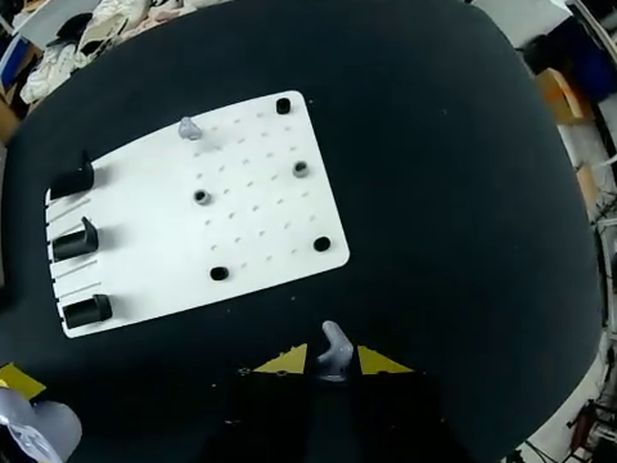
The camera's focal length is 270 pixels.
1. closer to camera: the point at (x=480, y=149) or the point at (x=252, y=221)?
The point at (x=252, y=221)
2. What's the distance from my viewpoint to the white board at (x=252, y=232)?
8.1 inches
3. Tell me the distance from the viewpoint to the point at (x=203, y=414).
7.5 inches
